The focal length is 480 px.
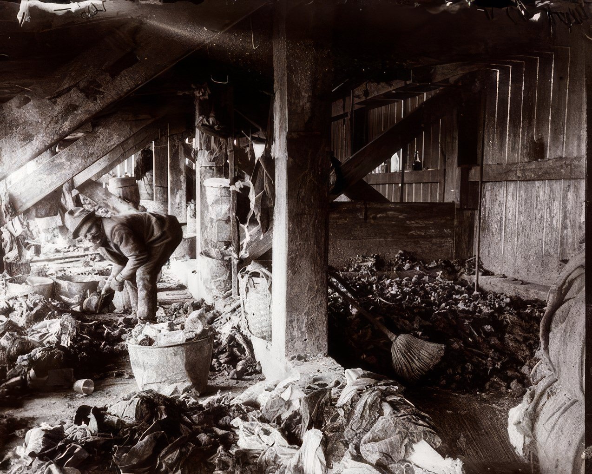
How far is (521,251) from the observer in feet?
19.9

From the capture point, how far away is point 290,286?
388cm

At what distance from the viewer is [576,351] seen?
226 cm

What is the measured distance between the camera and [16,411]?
14.0 feet

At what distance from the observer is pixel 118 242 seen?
5.98m

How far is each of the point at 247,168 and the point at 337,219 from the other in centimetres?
169

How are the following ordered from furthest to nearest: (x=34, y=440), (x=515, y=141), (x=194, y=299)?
(x=194, y=299), (x=515, y=141), (x=34, y=440)

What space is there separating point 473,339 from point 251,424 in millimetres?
2599

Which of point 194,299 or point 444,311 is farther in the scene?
point 194,299

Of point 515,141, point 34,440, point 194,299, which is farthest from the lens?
point 194,299

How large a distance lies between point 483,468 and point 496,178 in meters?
4.26

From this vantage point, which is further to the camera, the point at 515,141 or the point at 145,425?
the point at 515,141

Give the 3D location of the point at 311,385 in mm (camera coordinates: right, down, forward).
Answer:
(110, 1049, 3377)

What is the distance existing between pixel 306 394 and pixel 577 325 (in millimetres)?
1667

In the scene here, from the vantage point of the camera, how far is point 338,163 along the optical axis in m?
5.08

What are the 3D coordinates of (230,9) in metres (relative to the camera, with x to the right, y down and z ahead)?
(-0.45, -1.58, 3.32)

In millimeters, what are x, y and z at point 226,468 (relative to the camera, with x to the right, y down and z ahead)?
(-425, 1425, 2955)

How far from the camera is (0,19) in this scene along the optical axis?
295 cm

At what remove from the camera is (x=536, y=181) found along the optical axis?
5.79 metres

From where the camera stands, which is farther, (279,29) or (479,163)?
(479,163)

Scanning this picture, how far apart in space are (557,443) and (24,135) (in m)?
3.95

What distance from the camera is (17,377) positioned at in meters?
4.70

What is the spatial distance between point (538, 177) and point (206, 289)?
4.95 m
